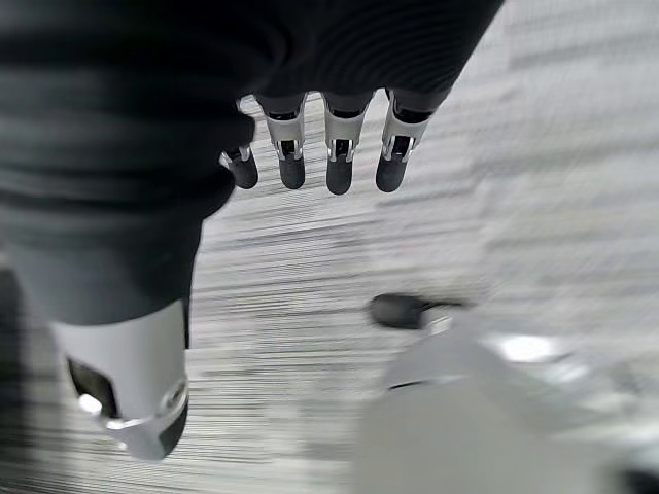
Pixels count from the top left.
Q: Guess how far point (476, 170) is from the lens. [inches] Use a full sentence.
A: Relative to the camera, point (476, 170) sits at a depth of 21.1 in.
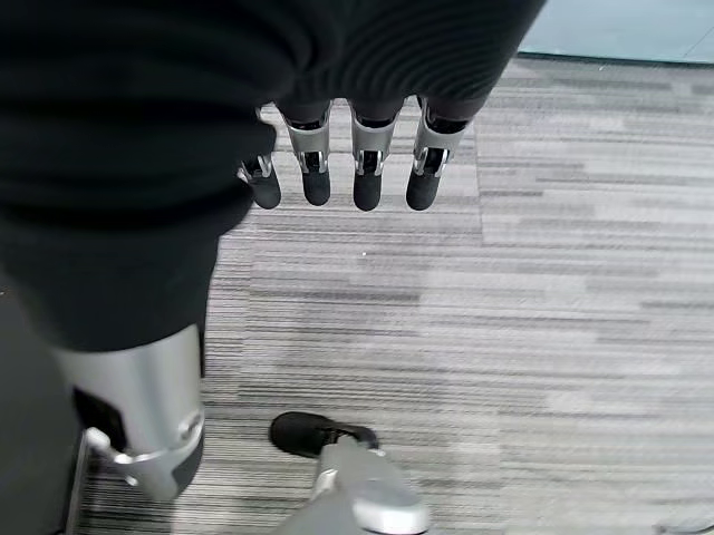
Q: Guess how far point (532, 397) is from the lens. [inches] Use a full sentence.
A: Relative to the camera, point (532, 397) sits at a depth of 22.9 in.
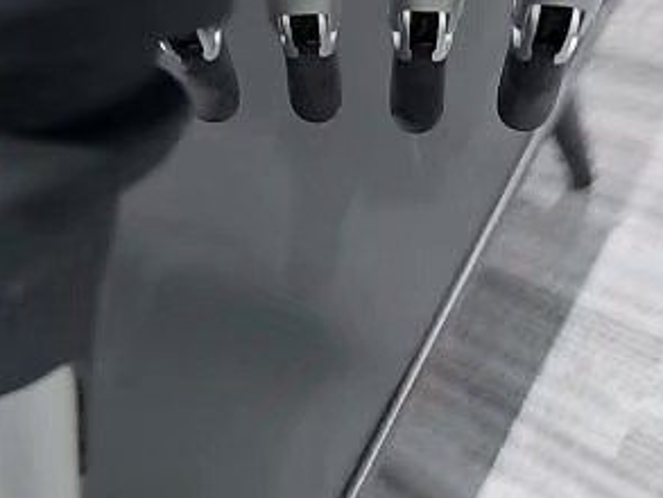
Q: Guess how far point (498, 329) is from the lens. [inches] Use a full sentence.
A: Relative to the camera, point (498, 329) sits at a depth of 25.4 in.
